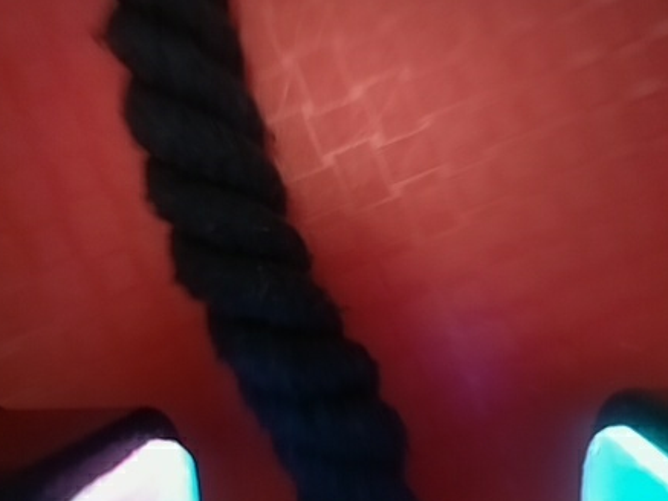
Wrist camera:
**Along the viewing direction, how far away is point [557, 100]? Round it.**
about 9 centimeters

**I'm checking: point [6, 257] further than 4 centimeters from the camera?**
yes

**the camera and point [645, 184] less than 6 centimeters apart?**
no

